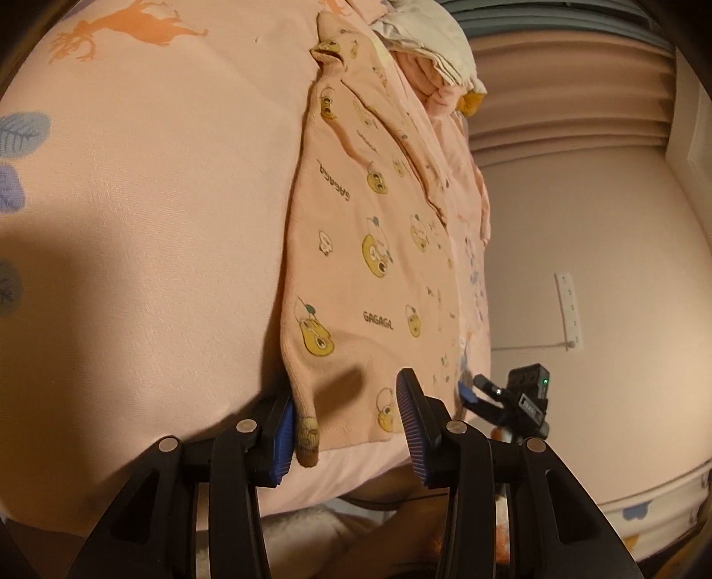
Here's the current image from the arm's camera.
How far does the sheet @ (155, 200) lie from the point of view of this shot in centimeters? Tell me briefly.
It's about 6.5 centimeters away.

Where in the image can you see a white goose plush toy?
I don't see any white goose plush toy in this image.

